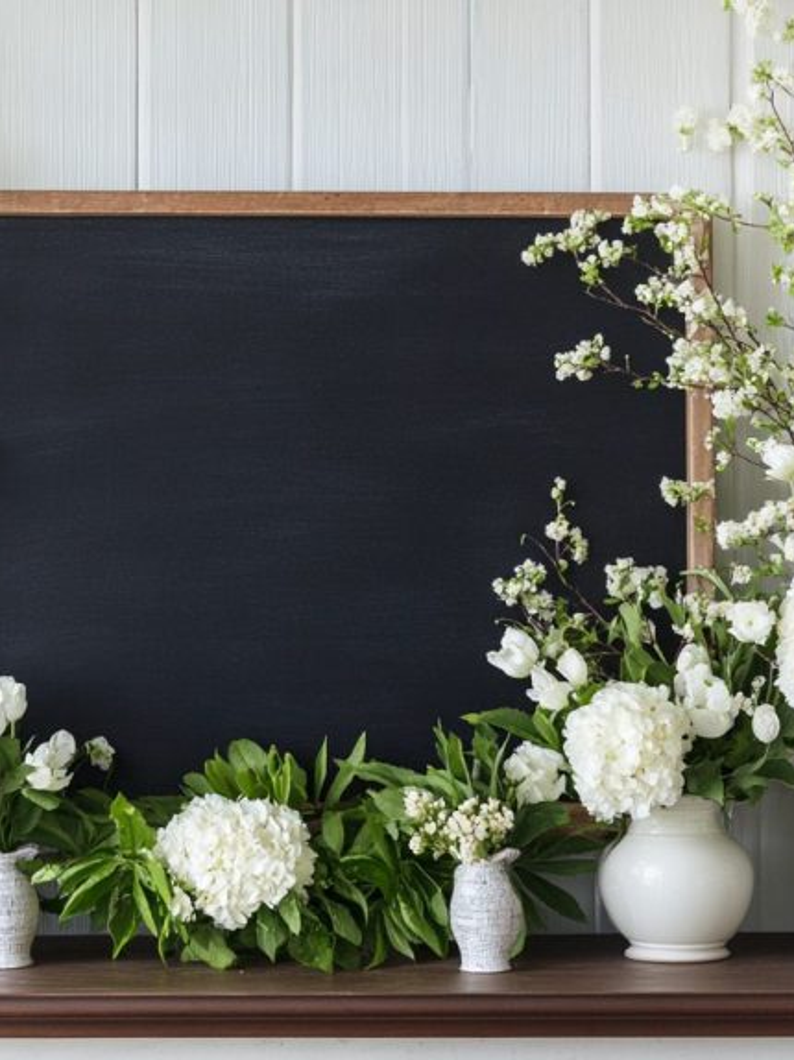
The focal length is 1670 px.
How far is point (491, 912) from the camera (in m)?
1.691
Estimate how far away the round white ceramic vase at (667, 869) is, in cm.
175.4
